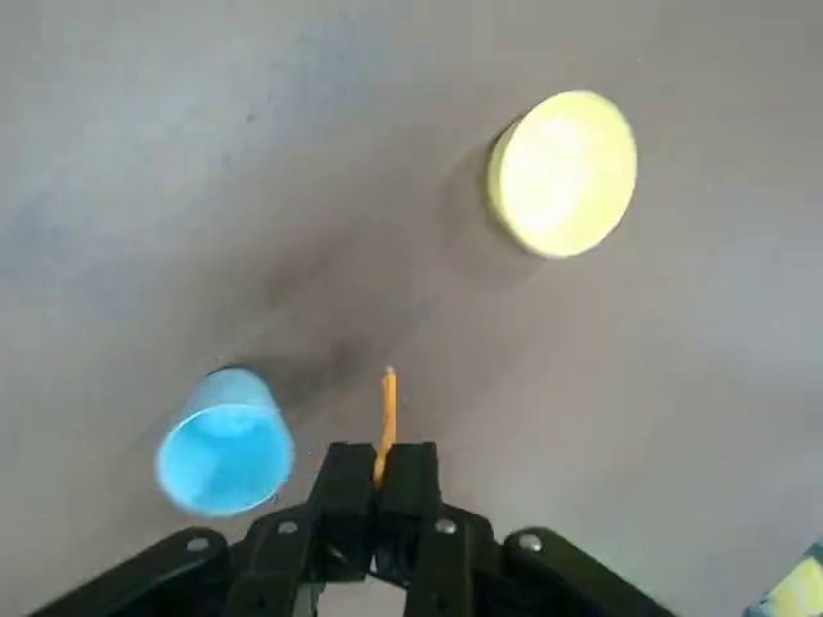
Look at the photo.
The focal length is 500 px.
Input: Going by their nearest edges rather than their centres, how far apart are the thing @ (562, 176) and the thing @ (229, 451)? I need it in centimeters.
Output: about 20 centimetres
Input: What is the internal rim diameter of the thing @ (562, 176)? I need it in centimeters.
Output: about 11 centimetres
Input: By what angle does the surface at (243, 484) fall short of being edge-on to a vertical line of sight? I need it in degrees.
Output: about 5 degrees
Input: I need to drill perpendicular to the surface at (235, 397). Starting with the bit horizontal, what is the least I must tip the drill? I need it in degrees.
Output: about 5 degrees
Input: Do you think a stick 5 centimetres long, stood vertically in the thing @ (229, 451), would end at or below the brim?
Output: yep
